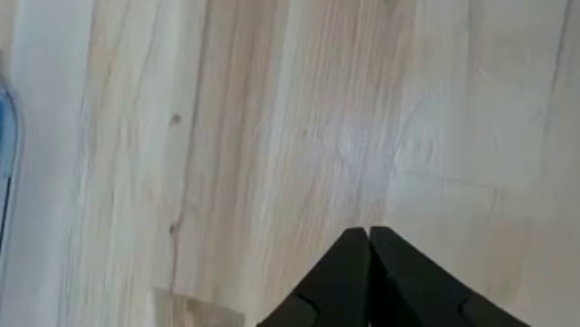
Input: How far is the spot at pixel <21, 235> located from the spot at pixel <321, 211> in mm?
Output: 142 mm.
Input: depth of the spot at pixel <437, 26>
Answer in mm.
Output: 165 mm.
Input: Depth reading at the spot at pixel <466, 278> in mm?
Output: 161 mm.
Input: What distance separates the spot at pixel <341, 182> from the camera in mm?
Output: 178 mm.
Input: how far away is the spot at pixel <21, 235> from the camera in this shot
Answer in mm.
Output: 236 mm.
Input: For this image, determine the depth of the spot at pixel <528, 214>. Answer in mm.
Output: 154 mm.
Input: I need to know if the spot at pixel <303, 182> is closer than 300 mm to the camera. Answer yes or no.
Output: Yes.
Input: how far away is the spot at pixel <528, 214> from the spot at pixel <466, 278>
Answer in mm.
Output: 28 mm.
